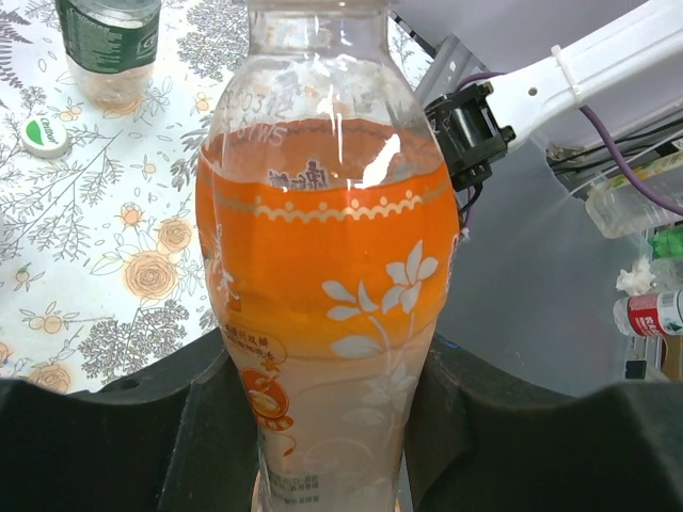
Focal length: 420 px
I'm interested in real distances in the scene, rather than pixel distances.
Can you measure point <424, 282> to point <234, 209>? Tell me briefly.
About 1.4 inches.
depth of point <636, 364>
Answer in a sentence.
It's roughly 24.5 inches from the lens.
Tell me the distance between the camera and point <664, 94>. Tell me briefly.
About 22.2 inches from the camera.
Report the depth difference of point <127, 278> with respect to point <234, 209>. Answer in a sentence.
Point <127, 278> is 10.5 inches farther back.
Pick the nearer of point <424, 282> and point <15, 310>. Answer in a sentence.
Point <424, 282> is the nearer one.
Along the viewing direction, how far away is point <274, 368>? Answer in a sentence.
It's about 3.1 inches away.
